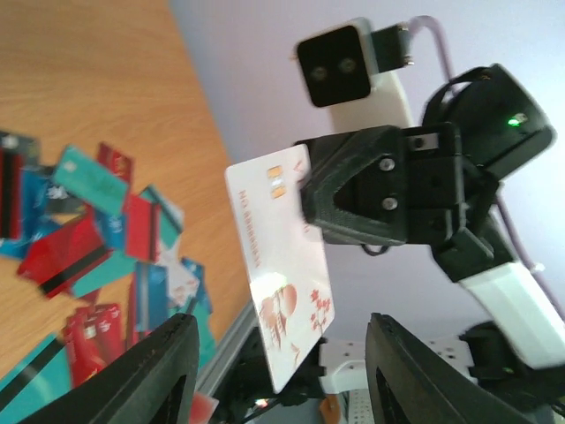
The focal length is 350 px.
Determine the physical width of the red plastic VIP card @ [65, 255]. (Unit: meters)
0.053 meters
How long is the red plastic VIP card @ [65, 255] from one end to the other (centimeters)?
8.2 centimeters
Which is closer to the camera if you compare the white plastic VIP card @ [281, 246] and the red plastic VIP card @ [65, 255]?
the white plastic VIP card
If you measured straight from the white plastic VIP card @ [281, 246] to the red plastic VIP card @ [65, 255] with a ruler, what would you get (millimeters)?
310 millimeters
